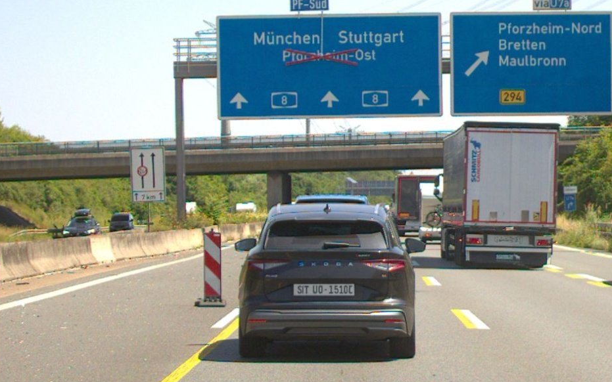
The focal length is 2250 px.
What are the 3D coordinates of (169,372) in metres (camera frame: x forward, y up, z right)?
(20.92, -1.67, -1.26)

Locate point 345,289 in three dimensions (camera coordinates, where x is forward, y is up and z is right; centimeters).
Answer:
(2204, -95, 38)

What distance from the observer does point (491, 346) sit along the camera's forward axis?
83.3 ft

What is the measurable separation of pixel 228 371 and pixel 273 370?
433 mm

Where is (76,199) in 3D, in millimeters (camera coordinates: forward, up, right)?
(15009, -60, -1521)

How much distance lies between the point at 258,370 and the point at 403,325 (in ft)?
4.89

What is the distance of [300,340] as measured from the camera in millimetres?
22523

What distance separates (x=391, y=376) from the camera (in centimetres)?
2035

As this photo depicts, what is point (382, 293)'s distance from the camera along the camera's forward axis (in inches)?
868

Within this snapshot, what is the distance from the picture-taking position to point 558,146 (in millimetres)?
60829

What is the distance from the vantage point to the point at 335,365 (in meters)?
21.8

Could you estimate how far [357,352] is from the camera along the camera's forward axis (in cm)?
2400

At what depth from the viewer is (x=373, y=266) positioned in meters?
22.0

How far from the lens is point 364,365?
71.3ft
